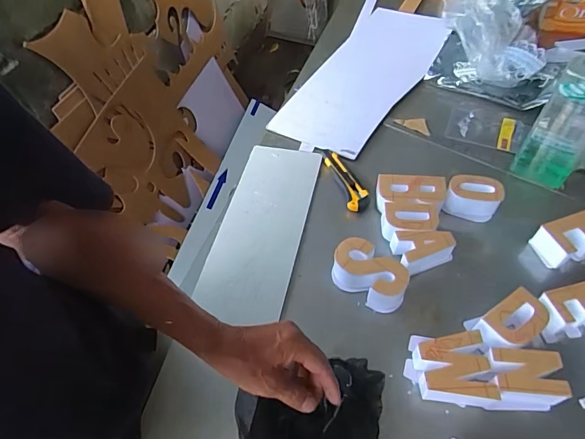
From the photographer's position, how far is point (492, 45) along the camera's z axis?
0.886m

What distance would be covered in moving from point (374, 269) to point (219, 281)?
0.240 metres

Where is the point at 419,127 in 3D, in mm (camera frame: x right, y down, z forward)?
(260, -189, 827)

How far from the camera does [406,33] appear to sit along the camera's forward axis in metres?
1.053

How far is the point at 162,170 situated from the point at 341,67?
0.862 meters

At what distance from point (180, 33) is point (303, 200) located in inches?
48.14

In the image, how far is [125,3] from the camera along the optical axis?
1.280 m

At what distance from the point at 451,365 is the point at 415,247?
0.176 meters

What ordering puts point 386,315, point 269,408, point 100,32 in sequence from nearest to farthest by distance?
1. point 269,408
2. point 386,315
3. point 100,32

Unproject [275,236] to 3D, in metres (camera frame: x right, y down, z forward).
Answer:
(-0.029, 0.030, 0.687)

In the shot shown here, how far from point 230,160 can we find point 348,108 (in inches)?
39.47

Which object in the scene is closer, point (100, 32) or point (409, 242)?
point (409, 242)

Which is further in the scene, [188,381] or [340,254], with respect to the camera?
[340,254]

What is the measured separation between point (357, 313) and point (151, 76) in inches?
49.15

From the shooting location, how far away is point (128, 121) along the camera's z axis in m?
1.368

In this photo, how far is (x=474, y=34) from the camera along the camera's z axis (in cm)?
88.9

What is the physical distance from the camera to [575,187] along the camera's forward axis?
763 millimetres

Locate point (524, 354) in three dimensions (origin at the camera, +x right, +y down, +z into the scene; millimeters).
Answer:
(289, 168, 500)

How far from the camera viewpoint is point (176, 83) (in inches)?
63.37

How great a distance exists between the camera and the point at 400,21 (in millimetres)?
1088

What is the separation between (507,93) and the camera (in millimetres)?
896

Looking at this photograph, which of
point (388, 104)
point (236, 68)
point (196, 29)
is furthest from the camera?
point (236, 68)
